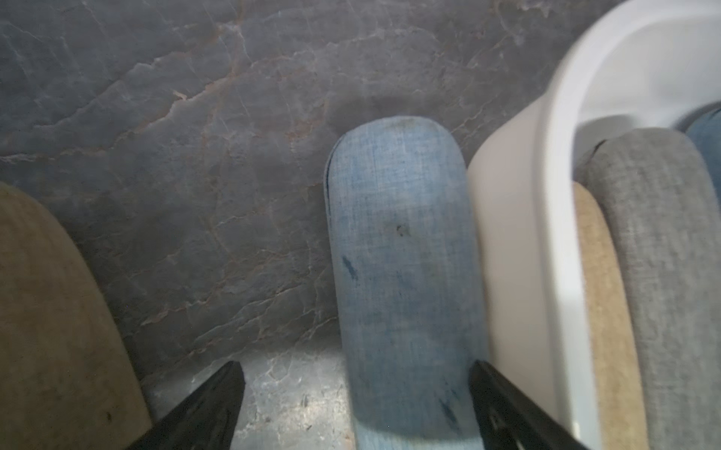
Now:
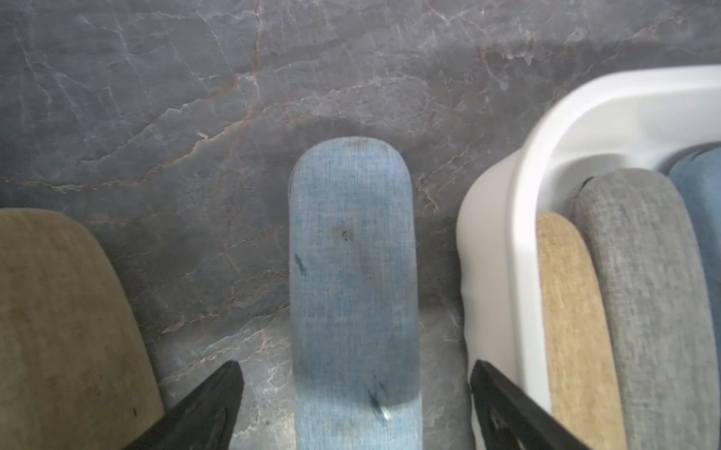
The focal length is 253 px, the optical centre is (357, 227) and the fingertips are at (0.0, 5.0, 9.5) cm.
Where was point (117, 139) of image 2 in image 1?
[76, 99]
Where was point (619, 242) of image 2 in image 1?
[640, 210]
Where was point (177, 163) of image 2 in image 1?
[150, 128]
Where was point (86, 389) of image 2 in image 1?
[40, 392]
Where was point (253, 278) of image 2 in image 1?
[246, 259]
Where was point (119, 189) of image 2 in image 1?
[82, 159]
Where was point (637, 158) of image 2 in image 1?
[649, 119]
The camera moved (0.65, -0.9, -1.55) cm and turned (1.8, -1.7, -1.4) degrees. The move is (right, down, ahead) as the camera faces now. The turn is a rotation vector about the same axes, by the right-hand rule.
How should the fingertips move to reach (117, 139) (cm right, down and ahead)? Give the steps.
In image 1: (76, 99)
Lens distortion: small
Corrected for the turn = (76, 99) rotated by (-1.8, 1.7, 1.4) degrees = (99, 106)
Parallax in y = 106 - 139 = -33 px
Pixels from centre = 106 - 227 = -121 px
Depth = (focal length · move down - pixels from centre · move ahead) / parallax = (253 · (-0.9) - (-121) · (-1.55)) / (-33) = (-227.7 - 187.55) / (-33) = -415.25 / (-33) = 12.6 cm
Right of the camera ≈ -12.0 cm
Down from the camera ≈ -4.2 cm
Offset = (right, down, depth) - fingertips = (-12.0, -4.2, 12.6) - (0.0, 5.0, 9.5) = (-12.0, -9.2, 3.1) cm
Between the fingers? no
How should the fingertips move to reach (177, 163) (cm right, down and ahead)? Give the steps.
In image 1: (150, 128)
Lens distortion: small
Corrected for the turn = (150, 128) rotated by (-1.8, 1.7, 1.4) degrees = (167, 134)
Parallax in y = 134 - 163 = -29 px
Pixels from centre = 134 - 227 = -93 px
Depth = (focal length · move down - pixels from centre · move ahead) / parallax = (253 · (-0.9) - (-93) · (-1.55)) / (-29) = (-227.7 - 144.15) / (-29) = -371.85 / (-29) = 12.8 cm
Right of the camera ≈ -9.2 cm
Down from the camera ≈ -3.1 cm
Offset = (right, down, depth) - fingertips = (-9.2, -3.1, 12.8) - (0.0, 5.0, 9.5) = (-9.2, -8.1, 3.3) cm
Between the fingers? no
